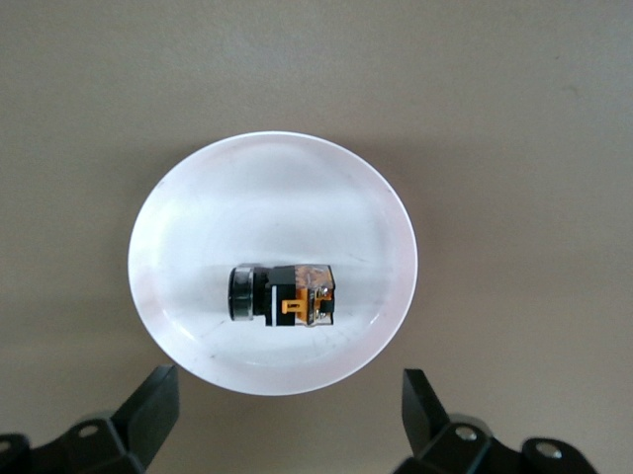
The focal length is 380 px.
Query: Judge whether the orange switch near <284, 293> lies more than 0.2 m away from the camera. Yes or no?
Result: Yes.
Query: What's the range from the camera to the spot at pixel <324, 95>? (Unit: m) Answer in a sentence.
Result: The z-distance from the camera to the spot at pixel <324, 95> is 0.233 m.
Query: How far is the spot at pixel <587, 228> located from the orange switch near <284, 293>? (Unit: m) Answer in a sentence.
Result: As the crow flies, the spot at pixel <587, 228> to the orange switch near <284, 293> is 0.228 m.
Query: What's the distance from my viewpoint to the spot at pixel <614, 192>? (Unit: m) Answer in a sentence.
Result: By my estimate, the spot at pixel <614, 192> is 0.273 m from the camera.
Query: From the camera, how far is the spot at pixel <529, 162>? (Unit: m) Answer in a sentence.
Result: From where the picture was taken, the spot at pixel <529, 162> is about 0.259 m away.
